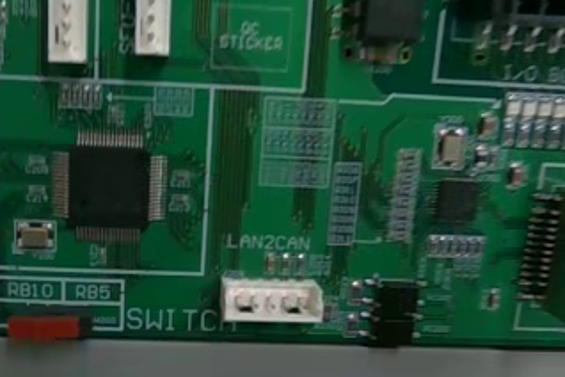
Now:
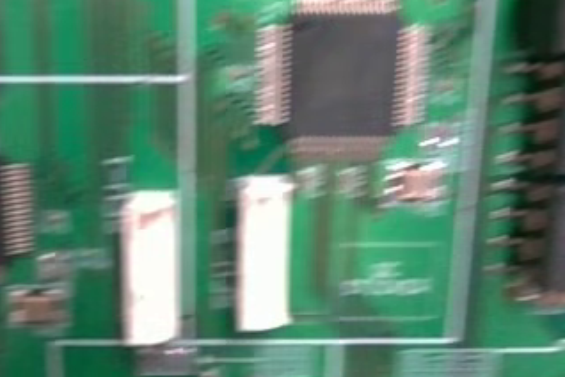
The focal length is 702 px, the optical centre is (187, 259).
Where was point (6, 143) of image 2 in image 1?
out of view
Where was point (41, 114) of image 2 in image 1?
out of view
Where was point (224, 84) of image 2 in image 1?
out of view
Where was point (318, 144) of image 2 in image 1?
out of view
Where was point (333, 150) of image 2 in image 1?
out of view
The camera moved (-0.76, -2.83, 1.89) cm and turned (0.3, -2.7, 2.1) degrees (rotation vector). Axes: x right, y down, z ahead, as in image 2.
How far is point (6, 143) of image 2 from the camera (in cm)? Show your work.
Match in image 1: out of view, so can't triangulate
Estimated depth ≈ 6.0 cm
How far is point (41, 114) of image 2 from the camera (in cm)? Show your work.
Match in image 1: out of view, so can't triangulate
Estimated depth ≈ 6.0 cm
